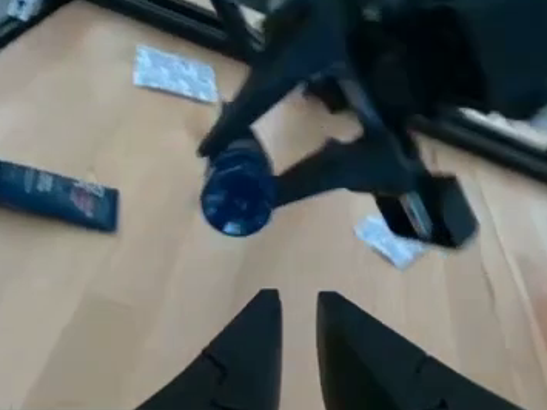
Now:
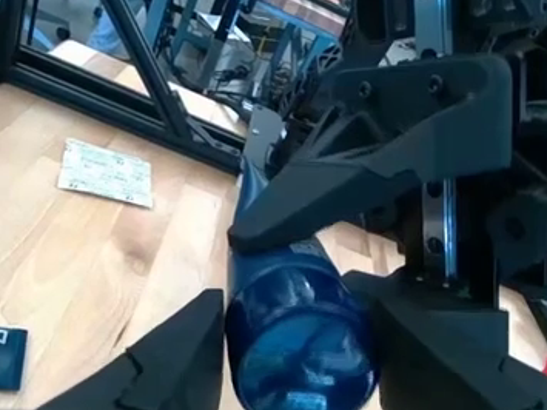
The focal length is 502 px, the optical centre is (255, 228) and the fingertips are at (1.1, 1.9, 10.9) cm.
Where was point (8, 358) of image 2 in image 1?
[106, 207]
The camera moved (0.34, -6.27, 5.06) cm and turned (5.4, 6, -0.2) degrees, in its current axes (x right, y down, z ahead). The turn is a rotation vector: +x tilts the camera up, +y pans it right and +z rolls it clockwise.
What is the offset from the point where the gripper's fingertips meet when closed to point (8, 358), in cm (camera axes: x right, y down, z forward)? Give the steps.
In image 1: (106, 207)
Lens distortion: small
Without the rotation = (106, 207) rotated by (-5.4, -6, 0.2) degrees = (47, 254)
Shift in y = 254 - 358 = -104 px
Pixels from centre = 254 - 228 = 26 px
Depth = (focal length * move down - pixels from centre * move ahead) / shift = (502 * (-6.27) - 26 * 5.06) / (-104) = (-3147.54 - 131.56) / (-104) = -3279.1 / (-104) = 31.5 cm
Right of the camera = (x - centre x) * depth / focal length = (8 - 255) * 31.5 / 502 = -15.5 cm
Down from the camera = (y - centre y) * depth / focal length = (358 - 228) * 31.5 / 502 = 8.2 cm
Offset = (right, down, depth) - fingertips = (-15.5, 8.2, 31.5) - (1.1, 1.9, 10.9) = (-16.6, 6.3, 20.6) cm
Between the fingers? no
